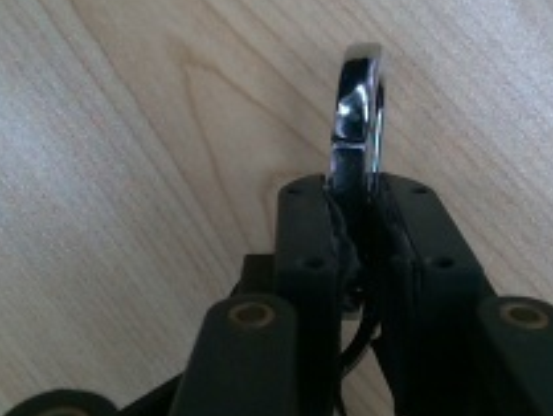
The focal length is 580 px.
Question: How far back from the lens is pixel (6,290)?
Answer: 4.9 inches

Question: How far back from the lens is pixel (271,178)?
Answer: 4.5 inches

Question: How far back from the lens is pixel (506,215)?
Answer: 4.3 inches

